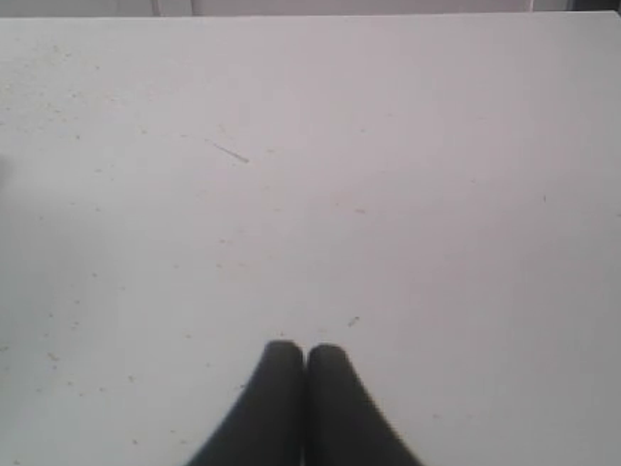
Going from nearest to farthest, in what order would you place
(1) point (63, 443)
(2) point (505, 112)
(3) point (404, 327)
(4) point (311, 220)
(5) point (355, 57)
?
(1) point (63, 443)
(3) point (404, 327)
(4) point (311, 220)
(2) point (505, 112)
(5) point (355, 57)

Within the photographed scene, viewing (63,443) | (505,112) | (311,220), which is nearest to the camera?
(63,443)

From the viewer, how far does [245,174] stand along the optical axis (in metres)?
0.48

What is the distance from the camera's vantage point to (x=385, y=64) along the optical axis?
606 millimetres

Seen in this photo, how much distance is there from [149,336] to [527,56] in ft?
1.39

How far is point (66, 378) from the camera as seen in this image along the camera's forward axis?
0.34 metres

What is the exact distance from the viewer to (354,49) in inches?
24.97

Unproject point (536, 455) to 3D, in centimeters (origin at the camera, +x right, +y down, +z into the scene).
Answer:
(9.6, 9.4, 30.3)

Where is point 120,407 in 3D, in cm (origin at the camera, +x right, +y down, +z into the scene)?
(-8.8, 8.0, 32.8)

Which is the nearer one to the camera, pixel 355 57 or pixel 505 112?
pixel 505 112

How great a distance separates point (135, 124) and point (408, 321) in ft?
0.93

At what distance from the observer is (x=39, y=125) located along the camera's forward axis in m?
0.54

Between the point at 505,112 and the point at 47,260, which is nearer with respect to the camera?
the point at 47,260

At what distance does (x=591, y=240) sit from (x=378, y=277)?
0.424ft

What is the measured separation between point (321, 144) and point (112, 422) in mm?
257

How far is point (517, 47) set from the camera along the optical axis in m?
0.62

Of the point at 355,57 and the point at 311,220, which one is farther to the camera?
the point at 355,57

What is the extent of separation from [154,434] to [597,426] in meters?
0.20

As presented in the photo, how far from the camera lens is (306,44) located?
64.3 centimetres

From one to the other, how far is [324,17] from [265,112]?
200 mm

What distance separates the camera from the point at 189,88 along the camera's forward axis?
1.903 feet

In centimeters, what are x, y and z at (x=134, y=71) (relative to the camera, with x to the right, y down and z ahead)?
(-15.4, -14.1, 60.8)

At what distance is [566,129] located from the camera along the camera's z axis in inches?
20.08
